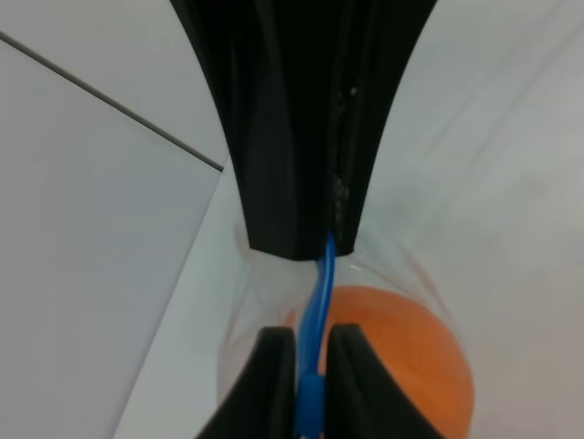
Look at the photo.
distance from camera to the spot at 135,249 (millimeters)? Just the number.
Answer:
579
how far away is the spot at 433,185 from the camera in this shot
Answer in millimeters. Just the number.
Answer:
419
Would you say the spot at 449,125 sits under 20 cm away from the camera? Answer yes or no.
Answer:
No
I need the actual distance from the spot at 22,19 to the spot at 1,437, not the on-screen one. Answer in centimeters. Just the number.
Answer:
34.0
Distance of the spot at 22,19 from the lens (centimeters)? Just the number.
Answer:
54.6
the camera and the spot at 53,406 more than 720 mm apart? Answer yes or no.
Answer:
No
